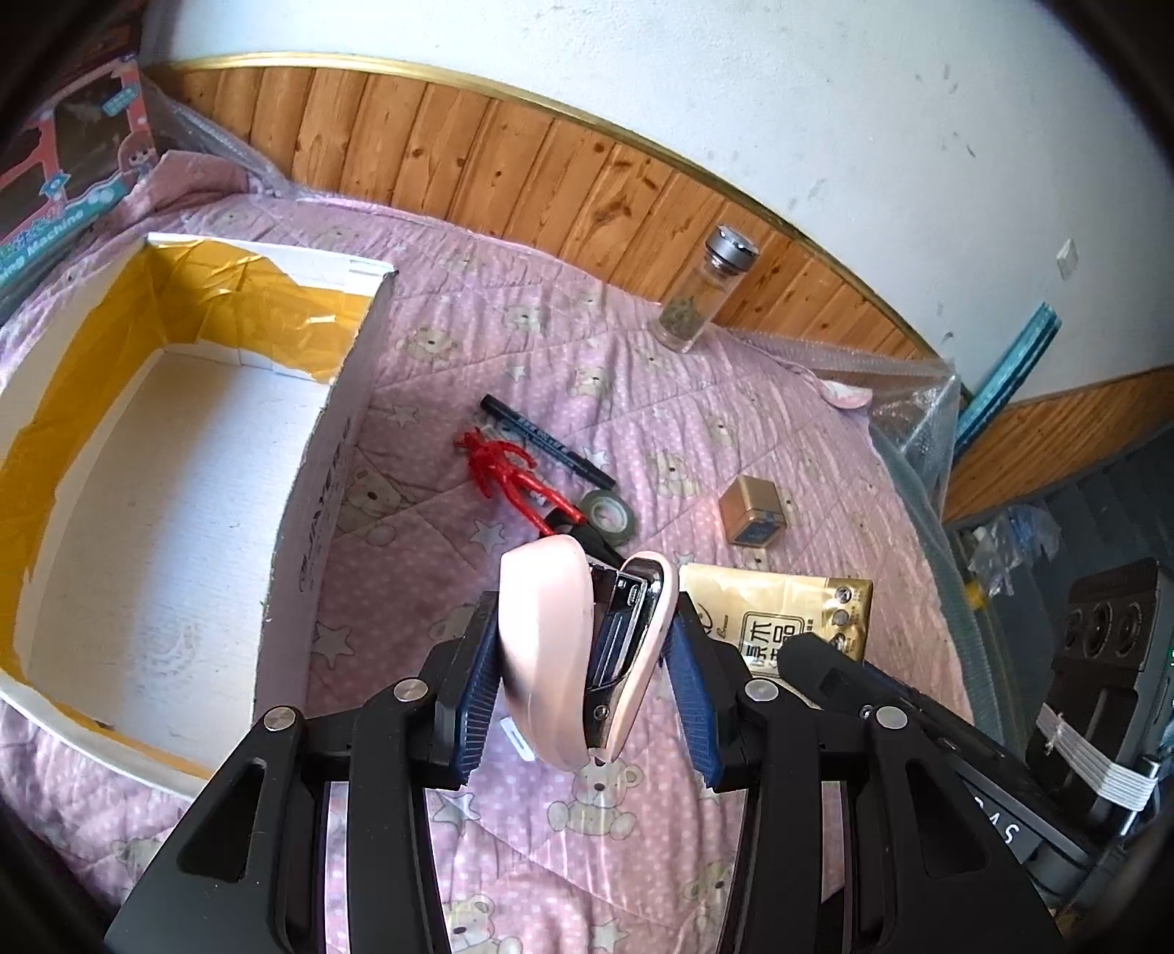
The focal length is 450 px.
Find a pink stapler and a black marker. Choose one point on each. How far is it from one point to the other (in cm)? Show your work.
Pink stapler: at (580, 627), depth ≈ 9.9 cm
Black marker: at (491, 405), depth ≈ 37.9 cm
Gap across the image ≈ 12.7 cm
Depth gap = 37.9 − 9.9 = 28.0 cm
Total distance = √(gap across the image² + depth gap²) = √(12.7² + 28.0²) = 30.7 cm
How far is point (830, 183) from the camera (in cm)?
51.2
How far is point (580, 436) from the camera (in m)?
0.41
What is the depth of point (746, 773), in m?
0.06
